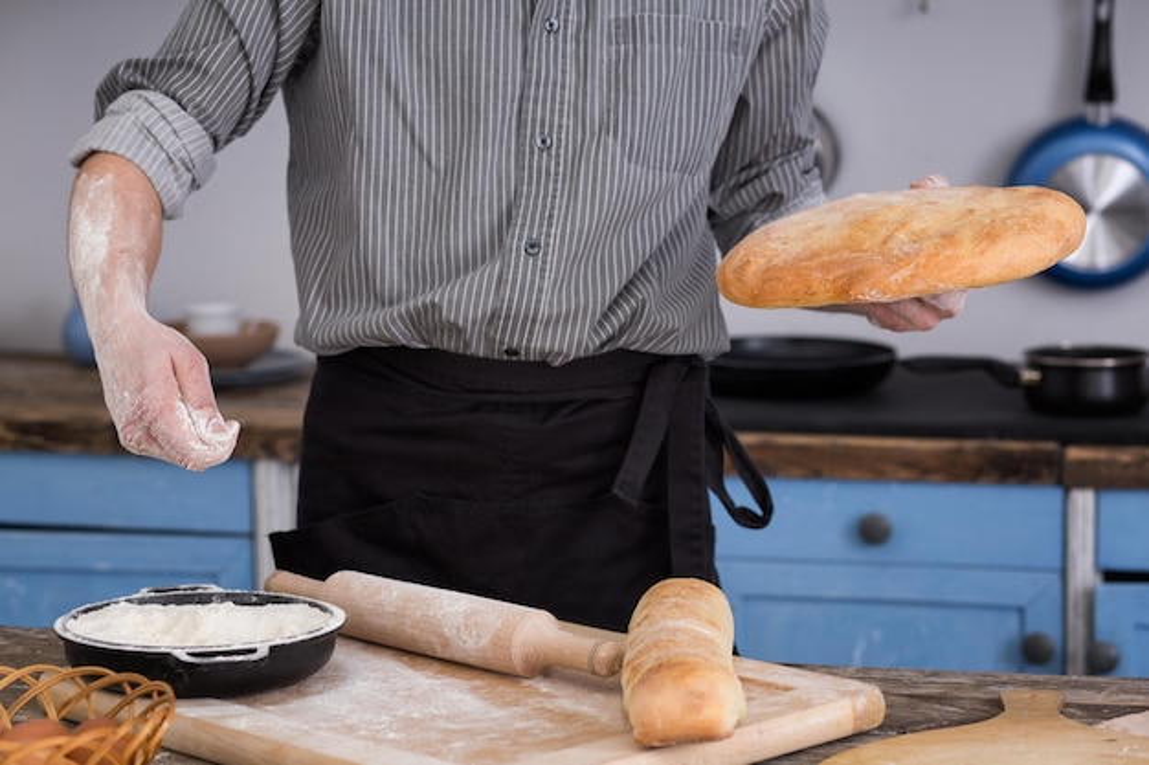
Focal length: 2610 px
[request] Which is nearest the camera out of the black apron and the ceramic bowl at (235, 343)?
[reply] black apron
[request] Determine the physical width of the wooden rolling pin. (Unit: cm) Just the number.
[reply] 5
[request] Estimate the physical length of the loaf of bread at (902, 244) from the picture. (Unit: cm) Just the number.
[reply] 29
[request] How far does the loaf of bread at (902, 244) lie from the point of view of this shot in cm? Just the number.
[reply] 203
